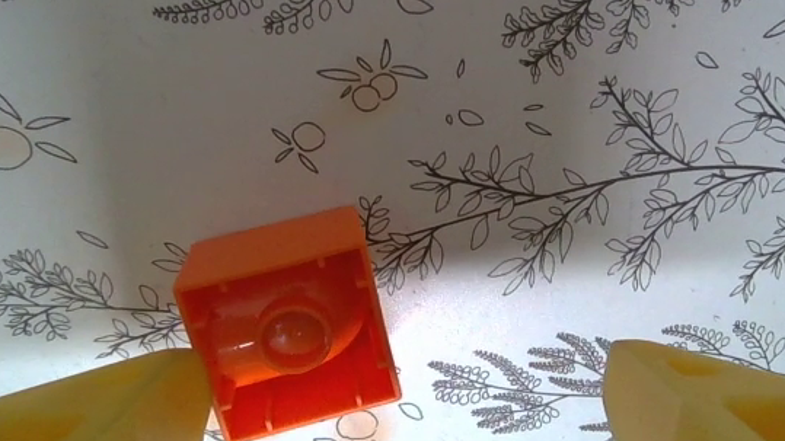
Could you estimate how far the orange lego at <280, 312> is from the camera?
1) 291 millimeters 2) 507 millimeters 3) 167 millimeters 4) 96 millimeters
4
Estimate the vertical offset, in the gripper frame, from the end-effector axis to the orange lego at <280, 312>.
7 millimeters up
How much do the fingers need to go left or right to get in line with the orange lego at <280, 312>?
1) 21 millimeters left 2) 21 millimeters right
1
